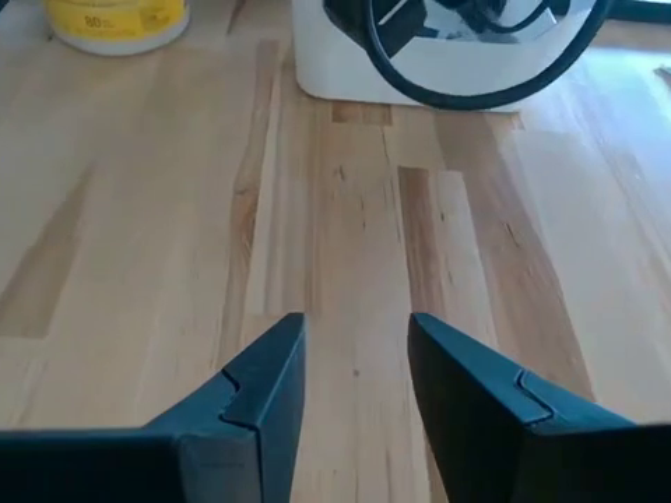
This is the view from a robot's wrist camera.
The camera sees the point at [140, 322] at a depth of 22.4 centimeters.
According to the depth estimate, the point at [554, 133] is 34.0 centimeters from the camera.
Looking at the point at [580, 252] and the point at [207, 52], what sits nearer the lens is the point at [580, 252].
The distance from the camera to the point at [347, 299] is 24.3 centimeters.
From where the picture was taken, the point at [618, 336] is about 24.7 centimeters away.
